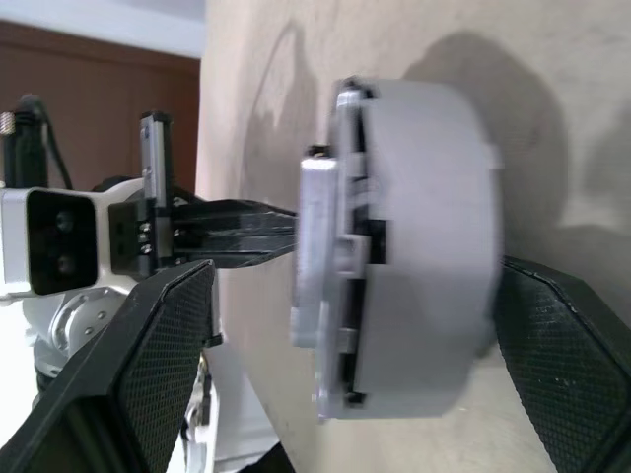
For this image, determine the depth of the motor housing at column 429, row 247. -> 7.7 centimeters
What is the distance between the motor housing at column 429, row 247 and the spot at pixel column 379, row 257, measured point to point? -> 1.0 centimeters
the depth at the spot at pixel column 590, row 346? -> 6.1 centimeters
Looking at this photo, what's the depth of the spot at pixel column 463, row 195? -> 7.9 centimeters
I'd like the distance from the camera to the spot at pixel column 552, row 52. -> 8.5 centimeters
What's the z-distance of the spot at pixel column 365, row 403 from the camera? -> 9.0 centimeters
Depth estimate for the spot at pixel column 550, row 390, please. -> 7.1 centimeters
Please tell me the depth of the spot at pixel column 560, row 277 as seen from the camera. -> 7.3 centimeters
